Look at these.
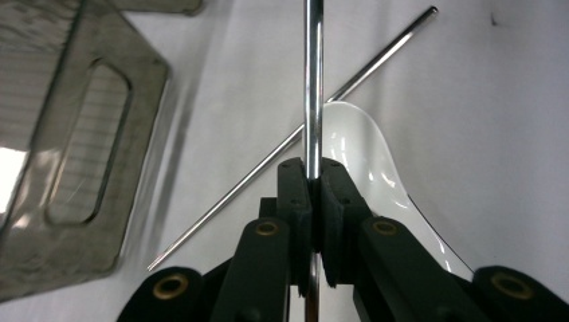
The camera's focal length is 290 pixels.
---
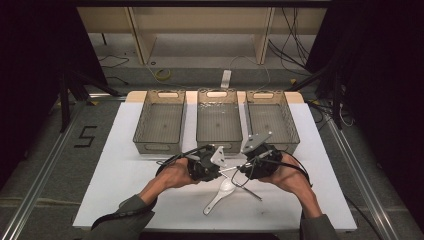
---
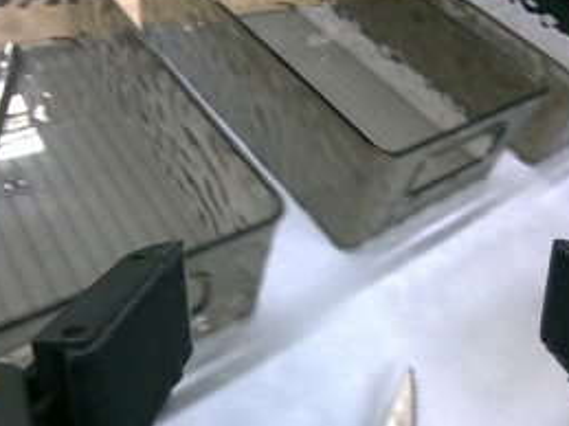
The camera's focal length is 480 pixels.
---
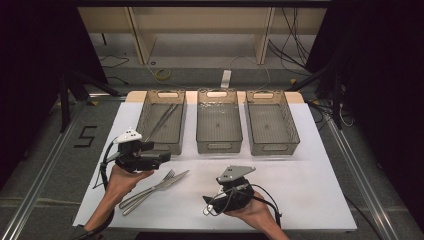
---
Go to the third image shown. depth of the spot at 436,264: 27.7 cm
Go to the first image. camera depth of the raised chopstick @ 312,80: 8.9 cm
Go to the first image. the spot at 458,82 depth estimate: 17.6 cm
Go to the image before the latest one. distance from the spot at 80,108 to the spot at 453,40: 25.3 cm
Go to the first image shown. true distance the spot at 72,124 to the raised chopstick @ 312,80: 11.6 cm
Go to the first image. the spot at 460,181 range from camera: 16.3 cm
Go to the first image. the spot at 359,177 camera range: 16.0 cm
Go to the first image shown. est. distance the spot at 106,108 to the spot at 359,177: 14.0 cm
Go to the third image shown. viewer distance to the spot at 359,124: 35.1 cm
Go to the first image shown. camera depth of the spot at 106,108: 15.3 cm
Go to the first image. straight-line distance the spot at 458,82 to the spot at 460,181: 6.1 cm
